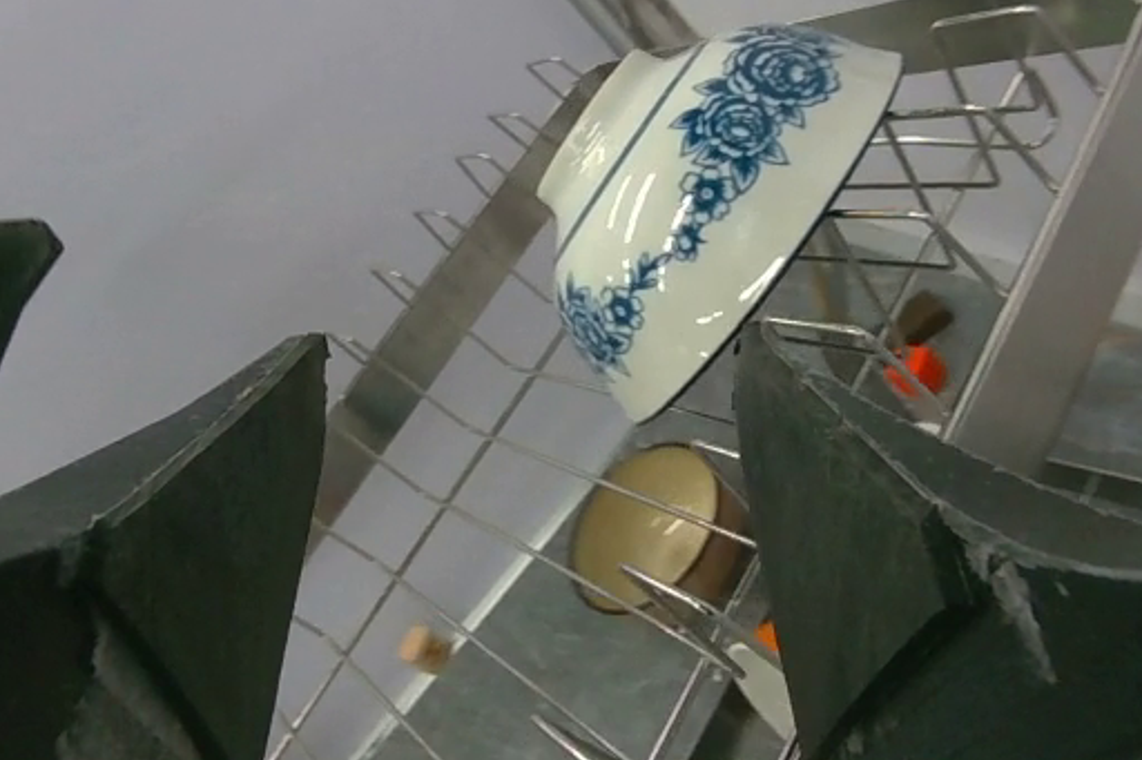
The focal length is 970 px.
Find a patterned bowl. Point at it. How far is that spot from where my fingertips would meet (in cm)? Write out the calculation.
Where the fingertips would meet: at (529, 352), depth ≈ 15.0 cm
Patterned bowl: at (712, 150), depth ≈ 21.3 cm
Forward = object depth - fingertip depth = 21.3 - 15.0 = 6.3 cm
Right of the fingertips ≈ 4.0 cm
Down from the fingertips ≈ -3.7 cm
Straight-line distance = √(forward² + right² + down²) = √(6.3² + 4.0² + (-3.7)²) = 8.3 cm
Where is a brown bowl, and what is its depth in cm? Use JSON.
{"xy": [632, 531], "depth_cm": 71.1}
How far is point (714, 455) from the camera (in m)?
0.73
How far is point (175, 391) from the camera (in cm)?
75.3
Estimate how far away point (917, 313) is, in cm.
69.4
